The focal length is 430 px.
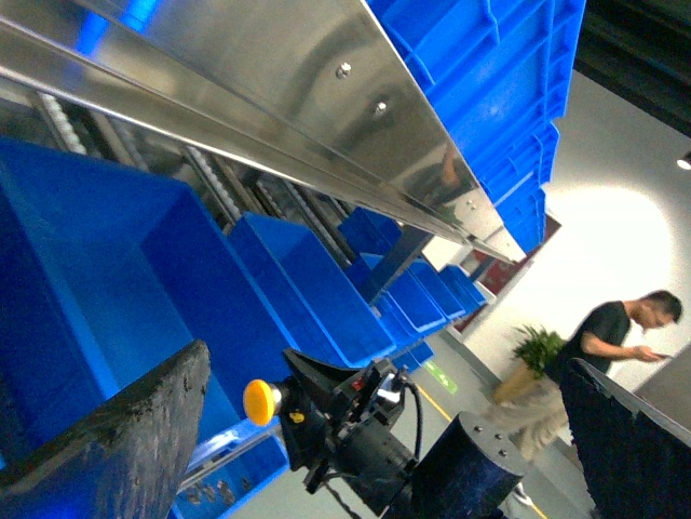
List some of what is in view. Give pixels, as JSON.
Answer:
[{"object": "person", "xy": [615, 346]}]

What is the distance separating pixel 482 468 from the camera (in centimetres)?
27.9

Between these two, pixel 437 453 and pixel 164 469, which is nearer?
pixel 164 469

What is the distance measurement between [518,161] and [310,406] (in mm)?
516

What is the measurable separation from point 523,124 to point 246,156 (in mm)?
414

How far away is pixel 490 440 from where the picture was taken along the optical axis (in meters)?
0.296

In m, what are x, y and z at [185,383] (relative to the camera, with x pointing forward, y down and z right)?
(0.083, 0.023, -0.031)

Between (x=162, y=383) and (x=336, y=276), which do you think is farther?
(x=336, y=276)

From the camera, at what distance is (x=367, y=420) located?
1.174 ft

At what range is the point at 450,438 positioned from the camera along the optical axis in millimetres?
306

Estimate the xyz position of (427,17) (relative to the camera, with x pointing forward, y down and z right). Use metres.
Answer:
(0.279, -0.161, 0.054)

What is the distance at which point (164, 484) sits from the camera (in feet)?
0.257

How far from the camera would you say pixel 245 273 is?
2.382 ft

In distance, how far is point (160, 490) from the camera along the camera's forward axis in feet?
0.250

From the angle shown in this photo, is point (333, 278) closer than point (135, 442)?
No

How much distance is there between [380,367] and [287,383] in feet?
0.304

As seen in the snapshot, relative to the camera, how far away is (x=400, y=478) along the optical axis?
0.324m
